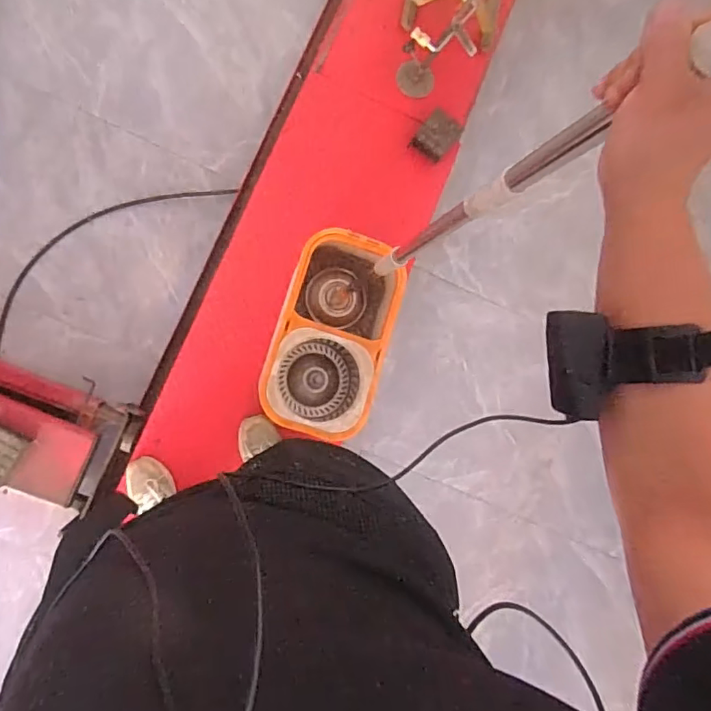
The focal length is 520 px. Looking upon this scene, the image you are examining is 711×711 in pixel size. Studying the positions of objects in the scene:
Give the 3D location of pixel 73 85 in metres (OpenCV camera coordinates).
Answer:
(-0.767, -0.737, 1.314)

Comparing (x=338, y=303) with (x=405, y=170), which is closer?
(x=338, y=303)

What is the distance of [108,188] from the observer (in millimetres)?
1375

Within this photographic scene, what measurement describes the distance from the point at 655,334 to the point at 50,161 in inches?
59.19

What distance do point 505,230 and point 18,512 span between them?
155.4 centimetres

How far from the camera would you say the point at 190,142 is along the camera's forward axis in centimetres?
141.0

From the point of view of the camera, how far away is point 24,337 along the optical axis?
4.241ft

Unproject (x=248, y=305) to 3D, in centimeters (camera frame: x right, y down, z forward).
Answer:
(-27.2, -13.0, 129.8)

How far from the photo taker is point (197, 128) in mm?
1413

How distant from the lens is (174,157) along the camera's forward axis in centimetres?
139.5

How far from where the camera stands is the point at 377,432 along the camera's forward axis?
1559mm

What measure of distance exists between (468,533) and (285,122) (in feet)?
4.179

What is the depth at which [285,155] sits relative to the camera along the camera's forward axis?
1.348 metres

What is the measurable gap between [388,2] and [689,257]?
1328 millimetres

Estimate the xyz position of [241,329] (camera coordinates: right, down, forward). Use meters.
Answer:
(-0.289, -0.069, 1.292)

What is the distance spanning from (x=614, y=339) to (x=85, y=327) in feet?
4.276

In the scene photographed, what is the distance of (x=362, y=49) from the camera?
1330 mm

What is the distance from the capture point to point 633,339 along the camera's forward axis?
35.4 centimetres

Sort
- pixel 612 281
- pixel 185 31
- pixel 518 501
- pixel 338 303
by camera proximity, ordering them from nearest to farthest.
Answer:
pixel 612 281
pixel 338 303
pixel 185 31
pixel 518 501

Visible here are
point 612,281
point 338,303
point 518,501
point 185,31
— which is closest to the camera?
point 612,281

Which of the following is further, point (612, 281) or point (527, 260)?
point (527, 260)

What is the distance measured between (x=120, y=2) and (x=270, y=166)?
25.95 inches

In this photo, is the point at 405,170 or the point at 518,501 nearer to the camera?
the point at 405,170
